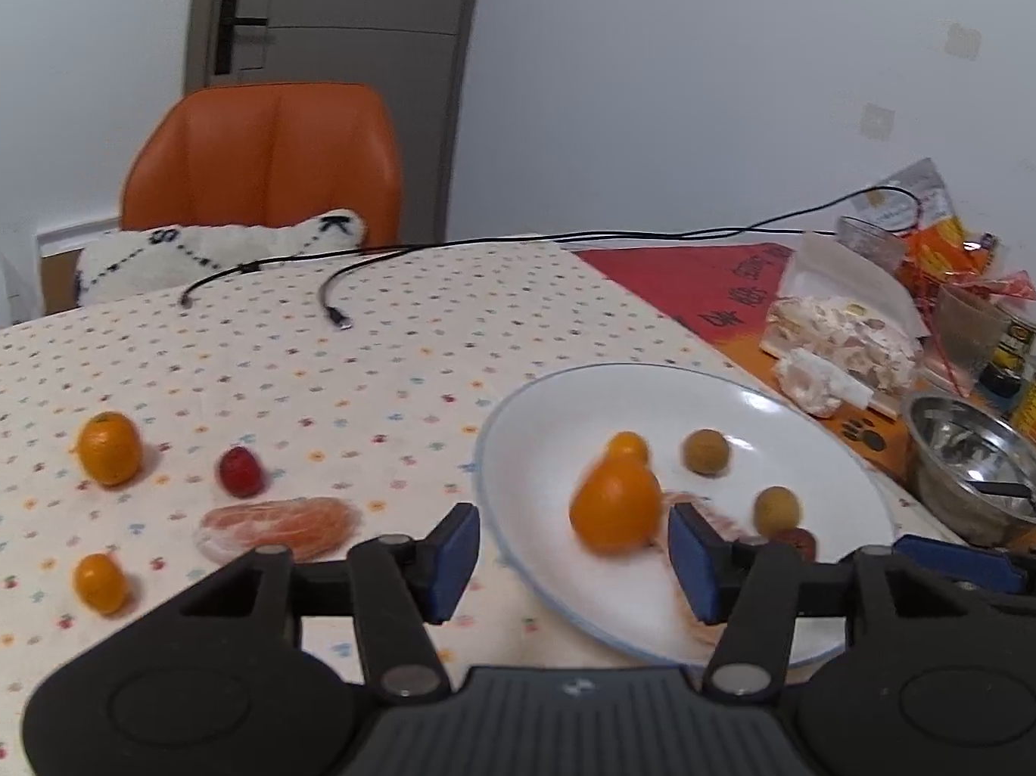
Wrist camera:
> To get to the red fruit seen at x=239, y=472 in this view, which way must the orange seen at x=617, y=503 slide, left or right?
left
> Is the small brownish-green round fruit seen at x=705, y=451 narrower than a width of 50 mm? Write 1 for yes and 0 for no.
1
> Going by the photo, to move the red fruit seen at x=239, y=472 to where the small brownish-green round fruit seen at x=705, y=451 is, would you go right or left?
right
